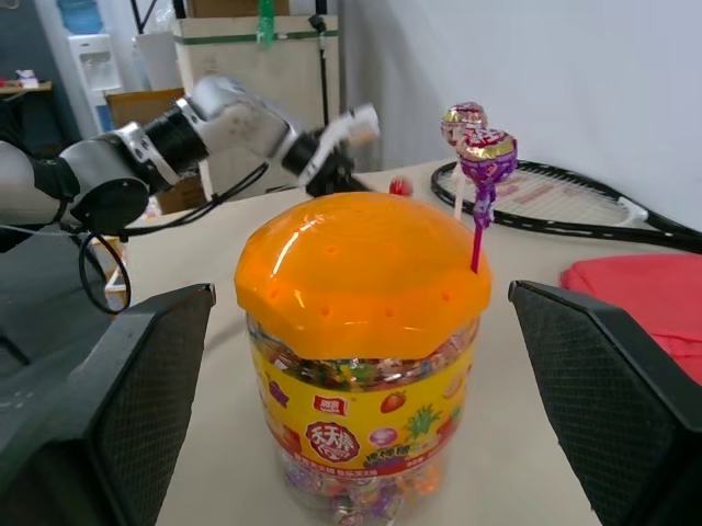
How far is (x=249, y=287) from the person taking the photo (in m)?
0.22

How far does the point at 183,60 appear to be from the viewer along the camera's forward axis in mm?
1067

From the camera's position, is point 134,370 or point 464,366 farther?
point 464,366

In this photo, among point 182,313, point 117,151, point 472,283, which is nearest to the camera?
point 182,313

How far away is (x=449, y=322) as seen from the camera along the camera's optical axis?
0.20m

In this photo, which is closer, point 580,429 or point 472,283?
point 580,429

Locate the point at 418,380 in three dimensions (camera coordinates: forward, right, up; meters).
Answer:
(0.215, 0.038, -0.059)

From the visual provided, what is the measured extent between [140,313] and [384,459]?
7.98 inches

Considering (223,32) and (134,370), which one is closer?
(134,370)

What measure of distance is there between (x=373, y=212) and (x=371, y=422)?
11.2 centimetres

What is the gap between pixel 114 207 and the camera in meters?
0.40

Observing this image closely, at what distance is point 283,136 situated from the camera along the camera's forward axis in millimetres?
443

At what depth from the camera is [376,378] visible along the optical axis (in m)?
0.21

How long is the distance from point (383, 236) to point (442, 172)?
0.64m

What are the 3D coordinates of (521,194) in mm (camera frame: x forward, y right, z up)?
(728, 304, 117)

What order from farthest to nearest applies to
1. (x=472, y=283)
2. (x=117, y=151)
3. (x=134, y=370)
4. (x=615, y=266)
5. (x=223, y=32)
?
1. (x=223, y=32)
2. (x=615, y=266)
3. (x=117, y=151)
4. (x=472, y=283)
5. (x=134, y=370)

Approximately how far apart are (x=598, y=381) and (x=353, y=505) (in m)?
0.25

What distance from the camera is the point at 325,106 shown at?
3.975 feet

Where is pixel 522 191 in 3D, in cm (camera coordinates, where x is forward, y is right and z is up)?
(74.2, 31.2, 12.5)

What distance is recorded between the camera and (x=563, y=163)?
81.3cm

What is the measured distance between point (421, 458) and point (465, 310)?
10.4 centimetres

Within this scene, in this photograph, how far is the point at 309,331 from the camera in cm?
19.8

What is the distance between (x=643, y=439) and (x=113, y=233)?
1.506ft
